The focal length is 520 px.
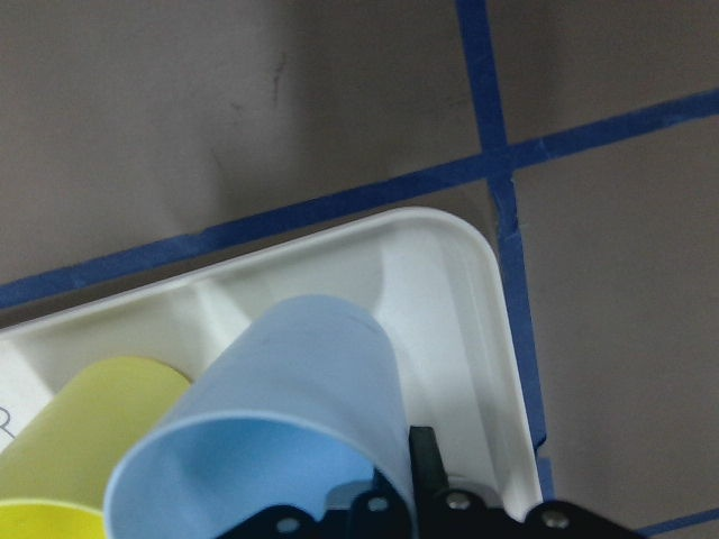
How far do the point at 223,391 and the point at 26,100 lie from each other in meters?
0.123

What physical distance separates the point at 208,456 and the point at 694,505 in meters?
0.279

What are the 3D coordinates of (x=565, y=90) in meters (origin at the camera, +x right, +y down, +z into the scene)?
(0.074, -0.066, 0.189)

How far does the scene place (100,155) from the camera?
184 millimetres

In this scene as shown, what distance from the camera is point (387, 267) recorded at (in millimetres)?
210

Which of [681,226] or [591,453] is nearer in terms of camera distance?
[681,226]

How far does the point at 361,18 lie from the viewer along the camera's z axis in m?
0.173

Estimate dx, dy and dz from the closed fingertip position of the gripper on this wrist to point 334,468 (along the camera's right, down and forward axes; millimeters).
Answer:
(-23, 13, 26)

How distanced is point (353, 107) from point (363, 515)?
0.436 feet

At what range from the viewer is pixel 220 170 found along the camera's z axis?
0.190m

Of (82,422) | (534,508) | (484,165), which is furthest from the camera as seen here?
(484,165)

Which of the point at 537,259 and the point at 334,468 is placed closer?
the point at 334,468

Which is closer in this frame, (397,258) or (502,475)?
(397,258)

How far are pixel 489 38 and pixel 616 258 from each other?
10.7 cm

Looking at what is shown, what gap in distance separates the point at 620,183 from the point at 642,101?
3.1cm

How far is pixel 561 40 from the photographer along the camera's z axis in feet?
0.595

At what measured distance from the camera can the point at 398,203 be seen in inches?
7.93

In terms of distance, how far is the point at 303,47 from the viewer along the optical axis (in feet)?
0.574

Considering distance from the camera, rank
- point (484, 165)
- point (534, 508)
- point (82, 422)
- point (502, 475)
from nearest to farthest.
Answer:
point (534, 508) → point (82, 422) → point (484, 165) → point (502, 475)

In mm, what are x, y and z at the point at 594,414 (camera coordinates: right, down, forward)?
(115, 71, 258)

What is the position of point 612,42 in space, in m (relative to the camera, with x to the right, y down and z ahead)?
(0.088, -0.081, 0.183)

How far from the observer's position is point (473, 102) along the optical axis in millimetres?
188

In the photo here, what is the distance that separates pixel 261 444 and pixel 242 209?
8.6 centimetres

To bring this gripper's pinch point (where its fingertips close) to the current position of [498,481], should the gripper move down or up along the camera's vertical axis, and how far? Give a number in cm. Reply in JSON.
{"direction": "down", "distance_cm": 5.0}

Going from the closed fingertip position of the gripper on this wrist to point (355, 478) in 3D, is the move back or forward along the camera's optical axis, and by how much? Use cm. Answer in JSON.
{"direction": "forward", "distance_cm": 2.2}

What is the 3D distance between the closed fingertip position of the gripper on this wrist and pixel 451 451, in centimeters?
10.6

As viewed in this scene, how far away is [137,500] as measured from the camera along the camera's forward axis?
0.143 meters
